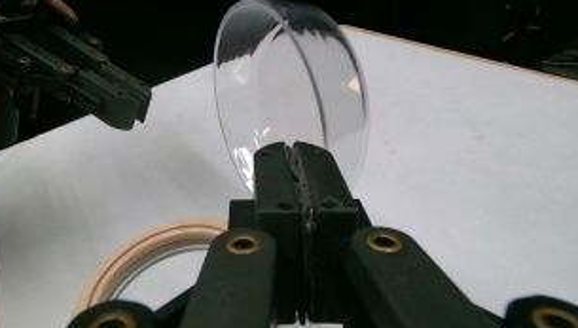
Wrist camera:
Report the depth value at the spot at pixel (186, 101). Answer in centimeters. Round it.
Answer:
Around 49 cm.
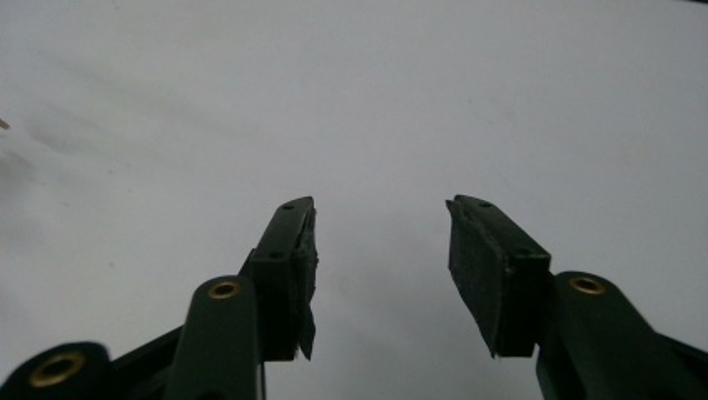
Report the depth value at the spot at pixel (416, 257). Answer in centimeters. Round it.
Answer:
Around 17 cm.
